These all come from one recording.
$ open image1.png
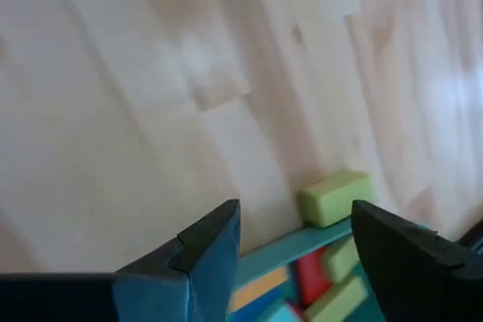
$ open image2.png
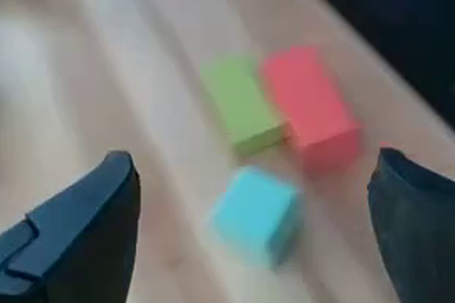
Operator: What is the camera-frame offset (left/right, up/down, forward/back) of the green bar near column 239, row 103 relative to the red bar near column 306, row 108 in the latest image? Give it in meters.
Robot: left by 0.032, up by 0.002 and forward by 0.028
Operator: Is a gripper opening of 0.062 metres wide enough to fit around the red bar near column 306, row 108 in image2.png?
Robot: Yes
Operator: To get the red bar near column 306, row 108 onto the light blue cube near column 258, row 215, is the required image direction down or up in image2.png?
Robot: down
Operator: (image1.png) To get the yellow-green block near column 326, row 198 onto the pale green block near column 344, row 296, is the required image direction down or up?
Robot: down
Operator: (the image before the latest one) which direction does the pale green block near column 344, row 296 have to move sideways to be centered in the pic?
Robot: left
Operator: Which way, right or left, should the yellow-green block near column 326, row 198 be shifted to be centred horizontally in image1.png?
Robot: left
